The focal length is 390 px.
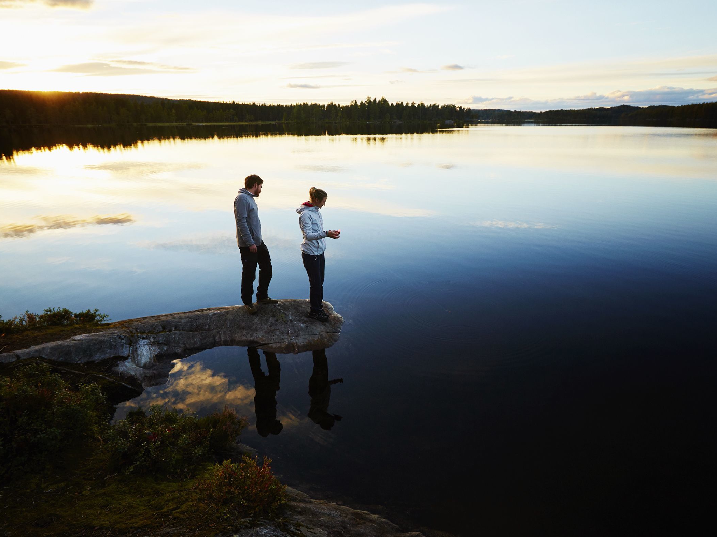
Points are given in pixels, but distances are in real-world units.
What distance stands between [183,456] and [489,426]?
5.19 m

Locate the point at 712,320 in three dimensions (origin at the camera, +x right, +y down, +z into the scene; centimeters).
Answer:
(984, 145, 1081)

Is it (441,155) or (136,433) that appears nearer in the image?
(136,433)

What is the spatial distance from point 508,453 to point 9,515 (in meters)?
6.78

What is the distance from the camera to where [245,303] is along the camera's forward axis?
1034 centimetres

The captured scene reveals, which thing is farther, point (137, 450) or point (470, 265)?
point (470, 265)

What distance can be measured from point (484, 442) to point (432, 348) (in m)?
3.08

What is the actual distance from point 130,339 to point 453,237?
14.1m

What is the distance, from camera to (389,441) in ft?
22.9

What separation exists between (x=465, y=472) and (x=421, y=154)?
52.3 m

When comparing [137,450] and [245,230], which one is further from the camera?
[245,230]

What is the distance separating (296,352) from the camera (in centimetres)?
985

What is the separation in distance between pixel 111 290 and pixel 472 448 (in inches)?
498

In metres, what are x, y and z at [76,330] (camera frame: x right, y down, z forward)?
(-6.47, 1.43, 9.14)

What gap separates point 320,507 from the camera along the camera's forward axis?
528cm

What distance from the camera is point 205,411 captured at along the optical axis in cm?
777

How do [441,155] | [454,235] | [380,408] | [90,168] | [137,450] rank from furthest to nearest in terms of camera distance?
[441,155]
[90,168]
[454,235]
[380,408]
[137,450]

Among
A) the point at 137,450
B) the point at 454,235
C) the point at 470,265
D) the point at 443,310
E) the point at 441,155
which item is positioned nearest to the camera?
the point at 137,450

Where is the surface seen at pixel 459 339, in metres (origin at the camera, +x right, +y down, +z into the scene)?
(2.61, 1.82, 10.14)

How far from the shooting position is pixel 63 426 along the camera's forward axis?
5572 mm

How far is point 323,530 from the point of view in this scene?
4691 millimetres

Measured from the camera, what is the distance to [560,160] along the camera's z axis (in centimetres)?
4535

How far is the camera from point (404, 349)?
975 centimetres
